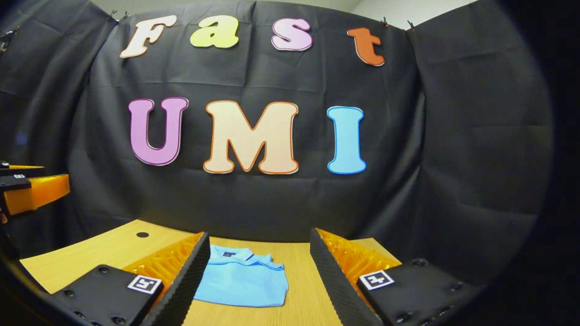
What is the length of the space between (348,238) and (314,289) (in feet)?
1.346

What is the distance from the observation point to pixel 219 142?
693mm

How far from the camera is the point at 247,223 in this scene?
0.757 metres

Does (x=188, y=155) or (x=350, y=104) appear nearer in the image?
(x=188, y=155)

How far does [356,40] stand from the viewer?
0.819 m

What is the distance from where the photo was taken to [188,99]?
0.666 m

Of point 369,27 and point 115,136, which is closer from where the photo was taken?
point 115,136

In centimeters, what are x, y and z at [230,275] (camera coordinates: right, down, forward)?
(-16.0, 39.4, 48.6)

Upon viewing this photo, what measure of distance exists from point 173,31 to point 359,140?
104.7 centimetres

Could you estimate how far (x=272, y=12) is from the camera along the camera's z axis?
738mm

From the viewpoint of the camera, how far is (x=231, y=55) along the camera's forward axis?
0.704 meters

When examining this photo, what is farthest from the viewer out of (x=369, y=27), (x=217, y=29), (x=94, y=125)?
(x=369, y=27)

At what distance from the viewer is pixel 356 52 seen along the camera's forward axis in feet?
2.645

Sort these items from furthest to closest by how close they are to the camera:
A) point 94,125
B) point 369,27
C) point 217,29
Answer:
point 369,27 > point 217,29 > point 94,125

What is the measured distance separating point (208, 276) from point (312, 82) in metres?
0.902

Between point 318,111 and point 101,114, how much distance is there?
0.960 m

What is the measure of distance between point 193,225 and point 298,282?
511 mm

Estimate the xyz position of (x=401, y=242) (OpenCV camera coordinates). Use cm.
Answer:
(62.1, 49.3, 86.0)

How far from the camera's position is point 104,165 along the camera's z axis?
1.922ft

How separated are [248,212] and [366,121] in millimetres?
649

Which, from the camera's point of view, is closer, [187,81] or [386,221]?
[187,81]

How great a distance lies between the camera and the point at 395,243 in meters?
0.854

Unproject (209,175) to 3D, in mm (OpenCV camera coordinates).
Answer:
(-307, 57, 708)
